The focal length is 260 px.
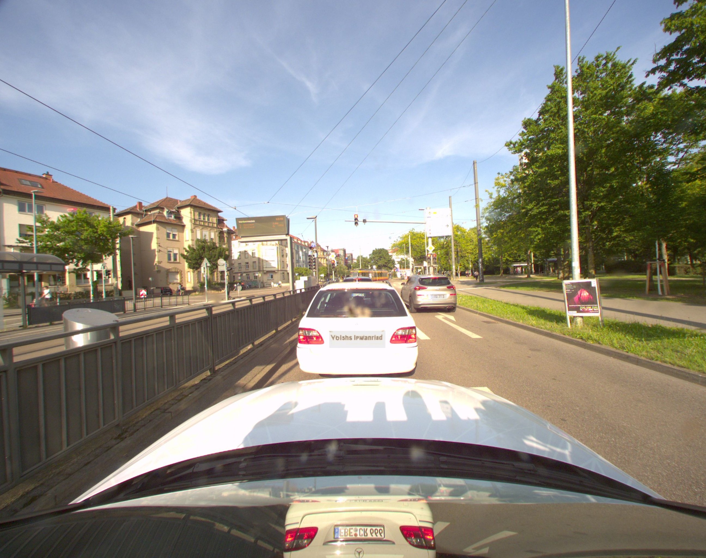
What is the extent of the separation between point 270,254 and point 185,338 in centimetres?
7570

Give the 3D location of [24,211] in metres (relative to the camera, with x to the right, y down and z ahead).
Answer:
(-41.36, -8.11, 32.73)

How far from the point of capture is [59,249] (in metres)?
27.0

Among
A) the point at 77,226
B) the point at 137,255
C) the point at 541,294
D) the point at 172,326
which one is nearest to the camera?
the point at 172,326

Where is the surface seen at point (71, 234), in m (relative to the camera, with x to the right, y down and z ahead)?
(-31.97, -4.71, 29.48)

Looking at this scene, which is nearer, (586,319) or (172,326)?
(172,326)

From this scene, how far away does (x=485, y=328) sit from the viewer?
299 inches

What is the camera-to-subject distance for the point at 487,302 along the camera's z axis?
39.9 ft

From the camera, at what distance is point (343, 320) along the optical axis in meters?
3.46

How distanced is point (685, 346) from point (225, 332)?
299 inches

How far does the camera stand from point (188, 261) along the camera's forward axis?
133 ft

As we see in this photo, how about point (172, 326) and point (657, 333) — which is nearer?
point (172, 326)

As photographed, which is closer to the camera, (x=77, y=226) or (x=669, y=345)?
(x=669, y=345)

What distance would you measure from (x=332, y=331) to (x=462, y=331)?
5.03 m

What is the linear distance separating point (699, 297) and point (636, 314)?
5959 mm

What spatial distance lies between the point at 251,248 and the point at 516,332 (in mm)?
77872

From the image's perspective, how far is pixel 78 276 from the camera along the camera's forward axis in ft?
126

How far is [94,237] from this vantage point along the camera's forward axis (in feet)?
94.1

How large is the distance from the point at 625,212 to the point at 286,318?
1631 cm

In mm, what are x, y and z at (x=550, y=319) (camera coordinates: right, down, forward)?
(5643, 1223, 7748)

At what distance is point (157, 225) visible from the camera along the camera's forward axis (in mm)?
44300

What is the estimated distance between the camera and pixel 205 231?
4976cm

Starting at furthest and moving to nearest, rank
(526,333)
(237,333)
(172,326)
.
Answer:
(526,333), (237,333), (172,326)
